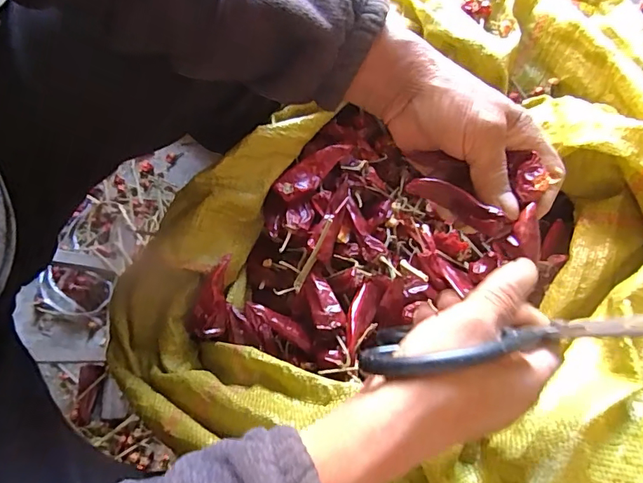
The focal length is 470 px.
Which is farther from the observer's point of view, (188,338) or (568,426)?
(188,338)

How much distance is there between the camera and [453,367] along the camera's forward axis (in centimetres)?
21.7

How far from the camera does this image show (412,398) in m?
0.22

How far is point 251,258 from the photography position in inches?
19.41

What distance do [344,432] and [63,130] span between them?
0.47 m

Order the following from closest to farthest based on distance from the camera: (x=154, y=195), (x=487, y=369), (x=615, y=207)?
1. (x=487, y=369)
2. (x=615, y=207)
3. (x=154, y=195)

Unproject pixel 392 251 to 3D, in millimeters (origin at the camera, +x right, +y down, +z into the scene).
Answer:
(80, 11, 515)

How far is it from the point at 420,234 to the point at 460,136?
0.697 feet

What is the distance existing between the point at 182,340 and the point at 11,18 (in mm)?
289

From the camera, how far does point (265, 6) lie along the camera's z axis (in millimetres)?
284

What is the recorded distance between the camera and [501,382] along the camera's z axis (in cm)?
22.6

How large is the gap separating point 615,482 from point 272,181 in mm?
375

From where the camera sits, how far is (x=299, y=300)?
0.46 metres

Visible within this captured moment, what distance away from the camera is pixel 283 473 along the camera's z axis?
20.2cm

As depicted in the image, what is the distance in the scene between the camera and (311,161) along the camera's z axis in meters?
0.50

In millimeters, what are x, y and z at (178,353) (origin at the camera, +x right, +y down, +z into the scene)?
(-137, 110, 465)

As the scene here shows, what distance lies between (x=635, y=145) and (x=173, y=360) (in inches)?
17.66

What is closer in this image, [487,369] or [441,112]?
[487,369]

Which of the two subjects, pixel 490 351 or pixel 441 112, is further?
pixel 441 112

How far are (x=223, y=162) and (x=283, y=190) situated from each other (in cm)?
6.3

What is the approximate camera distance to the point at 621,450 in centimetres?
28.8

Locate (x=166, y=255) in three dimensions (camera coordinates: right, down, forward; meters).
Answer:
(-0.143, 0.014, 0.453)

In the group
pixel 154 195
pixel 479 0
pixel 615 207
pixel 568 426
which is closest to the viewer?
pixel 568 426
